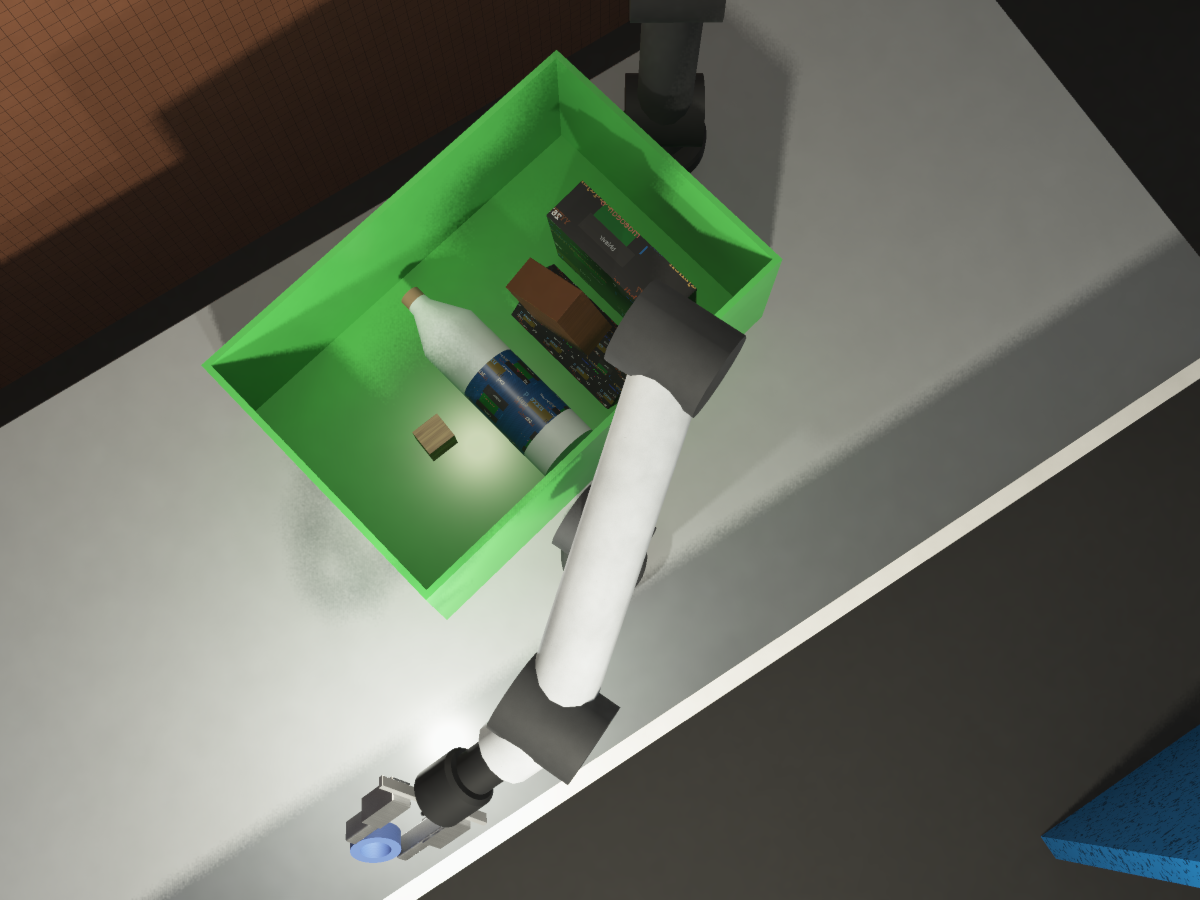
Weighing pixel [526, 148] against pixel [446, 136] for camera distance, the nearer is pixel [526, 148].
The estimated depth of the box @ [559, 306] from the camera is one hundred sixty-seven centimetres.
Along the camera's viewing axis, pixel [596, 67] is two hundred sixty-seven centimetres out.
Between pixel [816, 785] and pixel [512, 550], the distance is eighty-nine centimetres.
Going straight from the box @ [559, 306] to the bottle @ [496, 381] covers sixteen centimetres.
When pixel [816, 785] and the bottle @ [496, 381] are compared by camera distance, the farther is pixel [816, 785].
